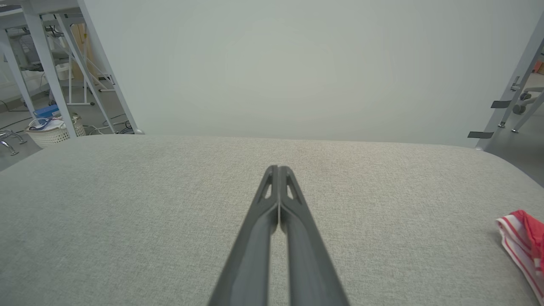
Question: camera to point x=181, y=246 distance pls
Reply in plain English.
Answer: The camera is separated from point x=181, y=246 by 237 millimeters.

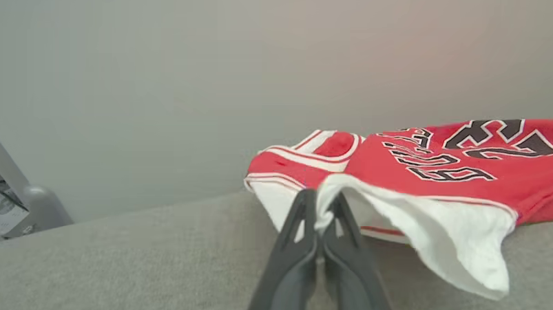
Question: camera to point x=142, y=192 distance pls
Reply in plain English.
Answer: The camera is separated from point x=142, y=192 by 532 millimeters.

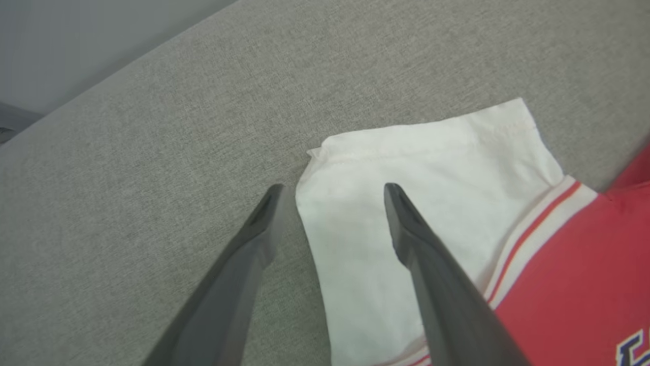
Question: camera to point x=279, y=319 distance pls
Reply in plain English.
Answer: The camera is separated from point x=279, y=319 by 127 millimeters.

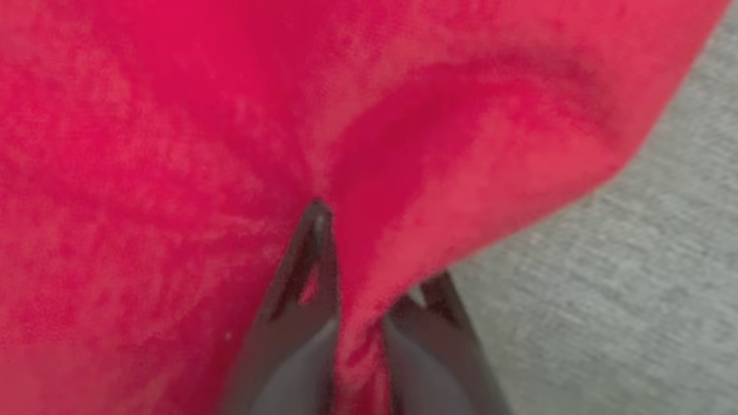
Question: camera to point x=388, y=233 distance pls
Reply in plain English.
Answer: The camera is separated from point x=388, y=233 by 86 millimeters.

